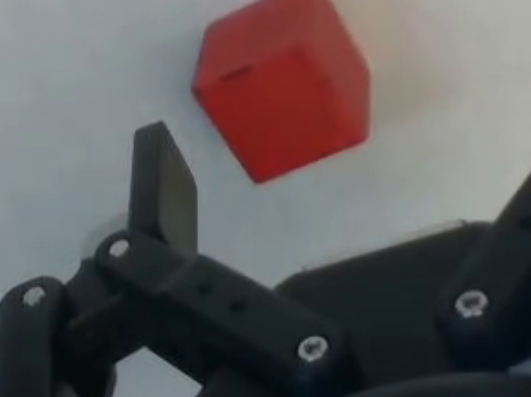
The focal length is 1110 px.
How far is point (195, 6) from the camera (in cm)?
43.8
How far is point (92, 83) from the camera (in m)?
0.467
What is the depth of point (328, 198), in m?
0.492
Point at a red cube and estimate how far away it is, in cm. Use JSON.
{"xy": [282, 77], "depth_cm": 39.5}
